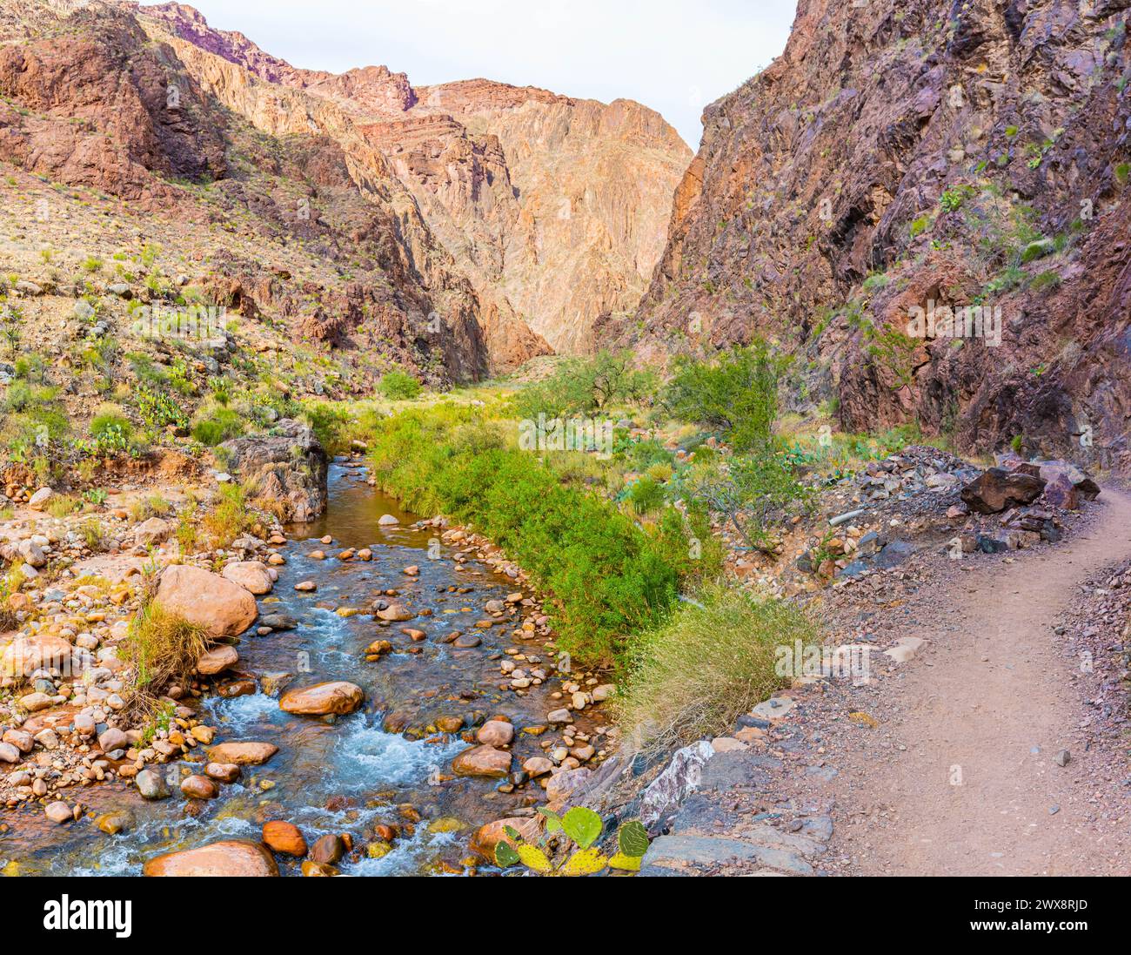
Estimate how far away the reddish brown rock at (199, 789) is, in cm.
623.2
